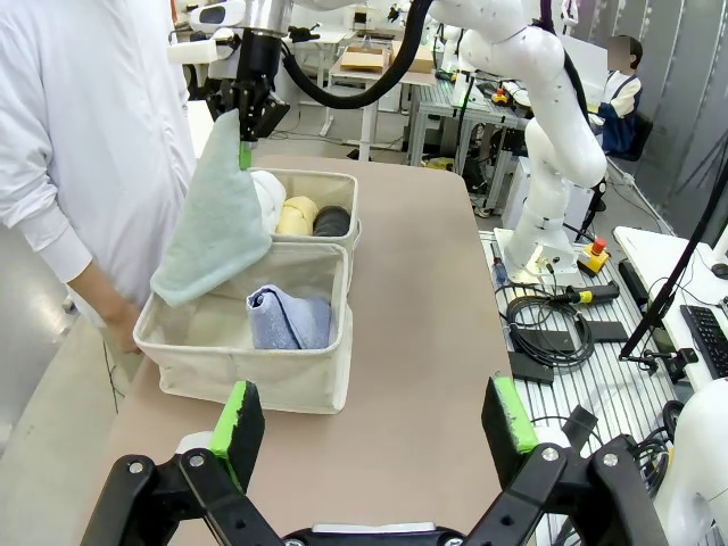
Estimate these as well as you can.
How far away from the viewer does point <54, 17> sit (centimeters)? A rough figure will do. Approx. 41 centimeters
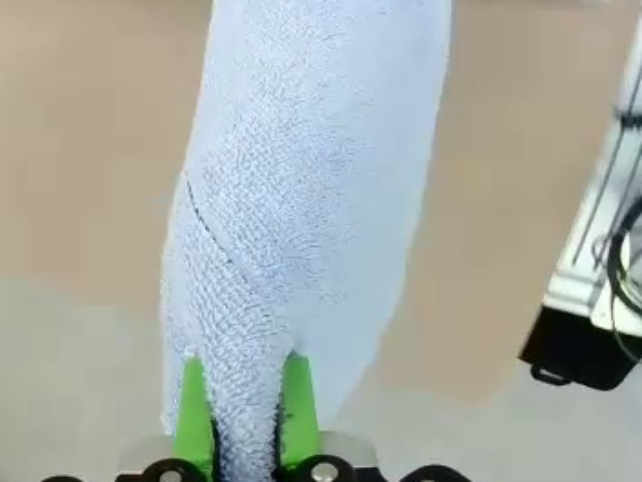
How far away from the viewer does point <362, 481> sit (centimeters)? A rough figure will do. Approx. 11 centimeters
